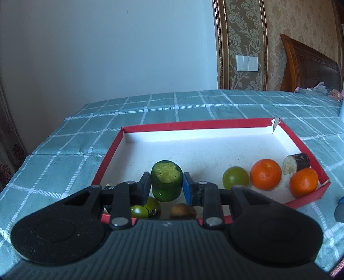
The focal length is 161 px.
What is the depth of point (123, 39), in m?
0.648
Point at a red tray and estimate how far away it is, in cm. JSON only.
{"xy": [194, 124], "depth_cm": 29.3}
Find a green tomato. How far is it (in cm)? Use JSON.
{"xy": [235, 177], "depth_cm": 17.0}
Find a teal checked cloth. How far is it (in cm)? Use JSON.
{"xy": [64, 155], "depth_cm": 29.0}
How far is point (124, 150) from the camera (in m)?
0.285
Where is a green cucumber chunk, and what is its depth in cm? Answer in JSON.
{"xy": [167, 180], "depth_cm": 13.5}
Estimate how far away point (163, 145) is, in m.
0.287
